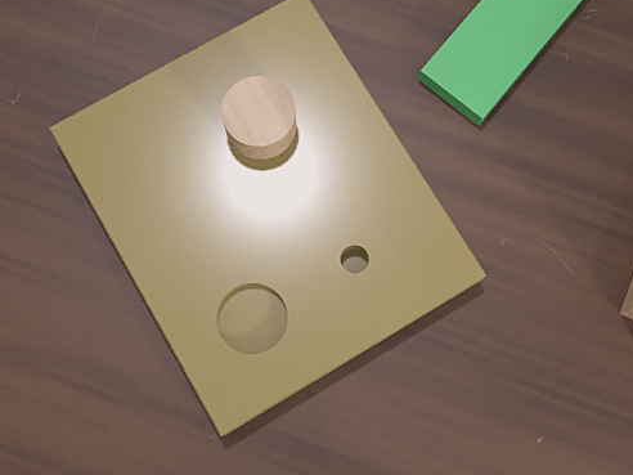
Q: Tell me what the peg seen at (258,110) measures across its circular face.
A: 2.1 cm.
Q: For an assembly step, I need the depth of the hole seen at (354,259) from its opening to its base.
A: 0.7 cm.
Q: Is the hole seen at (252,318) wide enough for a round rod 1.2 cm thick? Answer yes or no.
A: Yes.
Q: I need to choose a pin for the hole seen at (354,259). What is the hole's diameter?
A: 0.8 cm.
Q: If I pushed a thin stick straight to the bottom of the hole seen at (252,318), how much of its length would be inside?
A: 0.4 cm.
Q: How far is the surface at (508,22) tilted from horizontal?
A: 0 degrees.
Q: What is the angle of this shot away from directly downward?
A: 12 degrees.
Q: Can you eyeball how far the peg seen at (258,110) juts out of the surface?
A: 1.2 cm.
